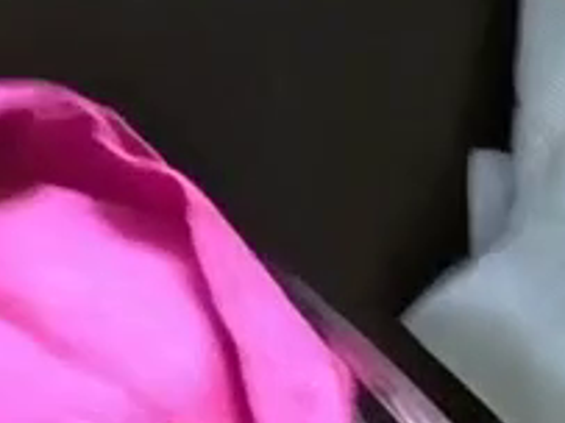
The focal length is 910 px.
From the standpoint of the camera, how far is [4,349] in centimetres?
16.9

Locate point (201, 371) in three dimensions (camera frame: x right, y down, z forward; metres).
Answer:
(-0.015, 0.031, 0.171)

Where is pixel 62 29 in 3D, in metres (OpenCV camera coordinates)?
(-0.054, -0.044, 0.229)

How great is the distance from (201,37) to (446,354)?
0.350ft

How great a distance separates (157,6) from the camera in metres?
0.234

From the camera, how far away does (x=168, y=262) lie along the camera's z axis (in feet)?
0.612

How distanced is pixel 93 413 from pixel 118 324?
0.061 ft

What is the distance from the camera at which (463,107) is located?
0.258 m

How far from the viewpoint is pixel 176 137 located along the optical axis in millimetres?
240

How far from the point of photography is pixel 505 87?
26.0cm

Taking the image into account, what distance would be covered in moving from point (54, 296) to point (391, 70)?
0.390 ft

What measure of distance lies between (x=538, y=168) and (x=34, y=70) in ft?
0.429

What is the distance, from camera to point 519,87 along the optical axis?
24.6 centimetres

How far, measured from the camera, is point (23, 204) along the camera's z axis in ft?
0.627

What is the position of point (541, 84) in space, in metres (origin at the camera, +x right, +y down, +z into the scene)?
(0.069, -0.033, 0.242)

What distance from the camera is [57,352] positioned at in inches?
6.72

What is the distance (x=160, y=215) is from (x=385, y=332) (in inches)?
3.72
